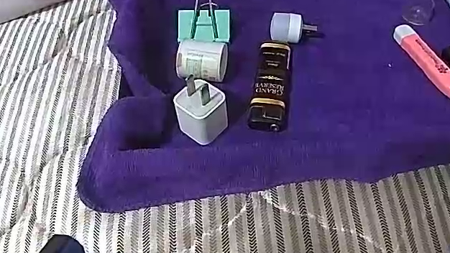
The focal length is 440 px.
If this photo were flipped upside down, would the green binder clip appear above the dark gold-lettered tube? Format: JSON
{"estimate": "no"}
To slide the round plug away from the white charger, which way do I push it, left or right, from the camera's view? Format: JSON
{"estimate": "right"}
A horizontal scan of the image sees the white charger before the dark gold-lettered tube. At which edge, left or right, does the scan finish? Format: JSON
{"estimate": "right"}
